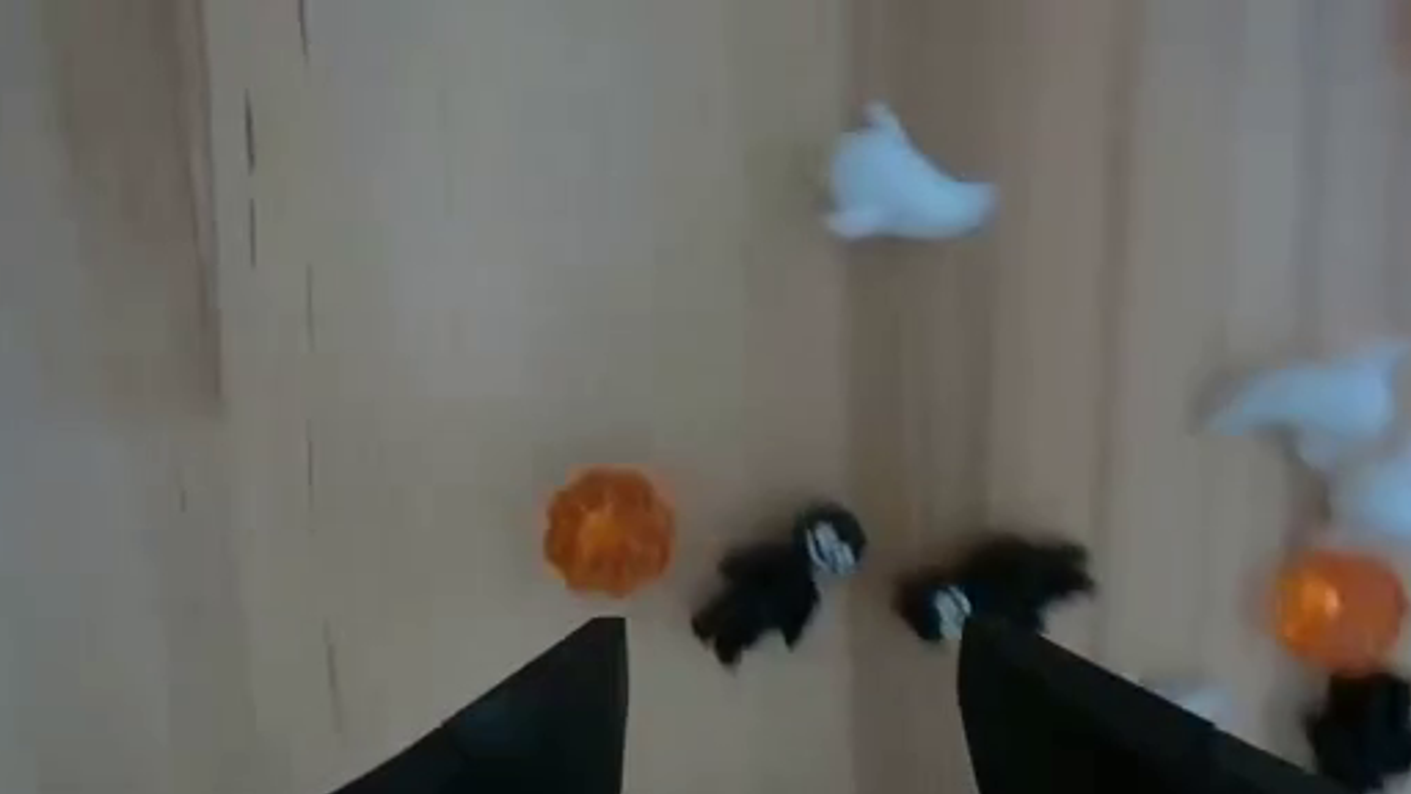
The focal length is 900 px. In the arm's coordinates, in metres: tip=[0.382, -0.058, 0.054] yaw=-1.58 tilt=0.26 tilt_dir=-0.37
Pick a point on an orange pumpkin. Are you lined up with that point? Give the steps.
Orange pumpkin: at (610, 530)
Going straight down, the gripper lands at: (739, 572)
Offset right in the picture ≈ -0.022 m
Offset up in the picture ≈ 0.008 m
Picture right, in the arm's axes = (cos(yaw), sin(yaw)) = (cos(-1.58), sin(-1.58)) = (-0.009, -1.000)
Picture up, in the arm's axes = (-sin(yaw), cos(yaw)) = (1.000, -0.009)
Move = offset right * picture right + offset up * picture up = -0.022 * (-0.009, -1.000) + 0.008 * (1.000, -0.009) = (0.008, 0.022) m
Goal = tip + move = (0.382, -0.058) + (0.008, 0.022) = (0.390, -0.036) m
Length of the move = sqrt(0.008^2 + 0.022^2) = 0.023 m
Lined up (within 0.02 m)? 0.023 >= 0.02, so no
